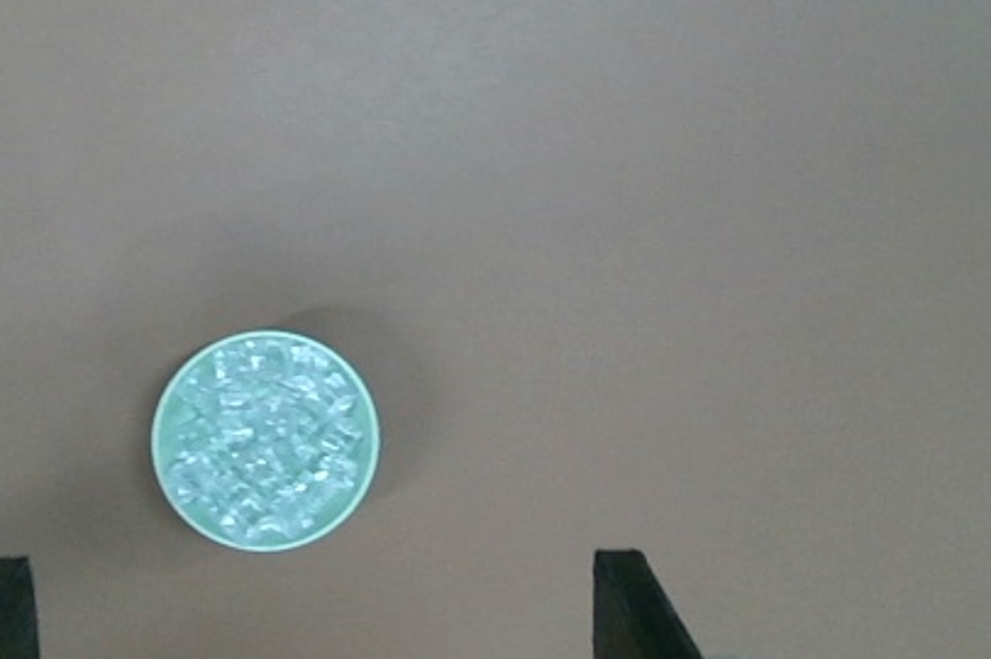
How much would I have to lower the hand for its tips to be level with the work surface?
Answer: 44.9 centimeters
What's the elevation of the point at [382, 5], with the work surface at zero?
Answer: 0.0 centimeters
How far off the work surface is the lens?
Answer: 60.9 centimeters
